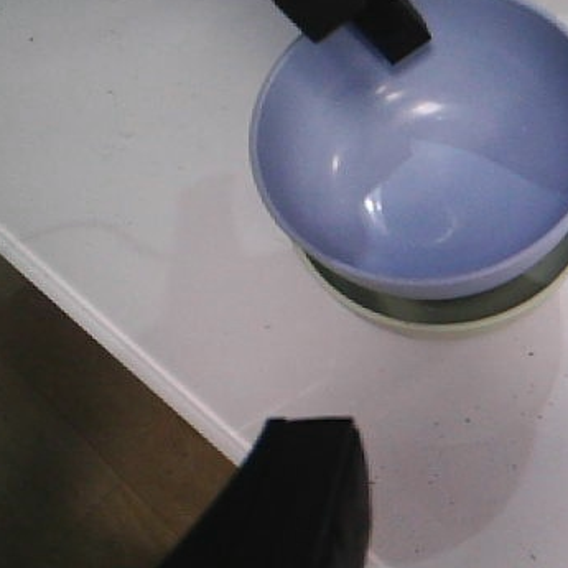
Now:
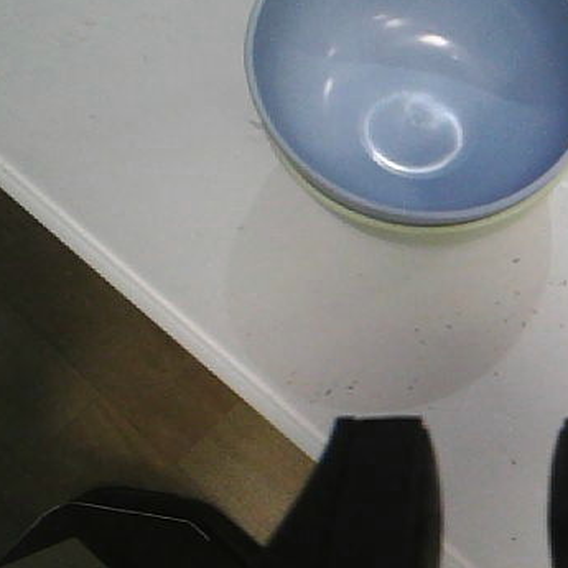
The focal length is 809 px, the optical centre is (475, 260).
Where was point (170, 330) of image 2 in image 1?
[199, 428]
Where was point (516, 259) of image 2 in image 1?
[531, 352]
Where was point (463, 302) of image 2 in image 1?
[481, 395]
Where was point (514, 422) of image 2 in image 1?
[533, 515]
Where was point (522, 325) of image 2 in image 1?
[539, 417]
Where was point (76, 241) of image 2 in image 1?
[111, 342]
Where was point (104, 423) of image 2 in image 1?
[126, 511]
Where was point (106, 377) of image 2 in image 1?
[128, 463]
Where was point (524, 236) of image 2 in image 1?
[538, 329]
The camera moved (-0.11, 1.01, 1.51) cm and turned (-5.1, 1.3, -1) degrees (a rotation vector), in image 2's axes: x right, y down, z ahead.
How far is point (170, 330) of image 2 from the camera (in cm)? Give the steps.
In image 1: (199, 428)
Lens distortion: small
With the camera's turn undone = (199, 428) rotated by (5.1, -1.3, 1) degrees = (180, 350)
Parallax in y = 350 - 330 = 20 px
Pixels from centre = 350 - 260 = 90 px
Depth = (focal length × move down - pixels from centre × move ahead) / parallax = (809 × 1.01 - 90 × 1.51) / 20 = (817.09 - 135.9) / 20 = 681.19 / 20 = 34.1 cm
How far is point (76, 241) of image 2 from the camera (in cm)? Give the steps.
In image 1: (111, 342)
Lens distortion: small
With the camera's turn undone = (111, 342) rotated by (5.1, -1.3, 1) degrees = (90, 264)
Parallax in y = 264 - 241 = 23 px
Pixels from centre = 264 - 260 = 4 px
Depth = (focal length × move down - pixels from centre × move ahead) / parallax = (809 × 1.01 - 4 × 1.51) / 23 = (817.09 - 6.04) / 23 = 811.05 / 23 = 35.3 cm
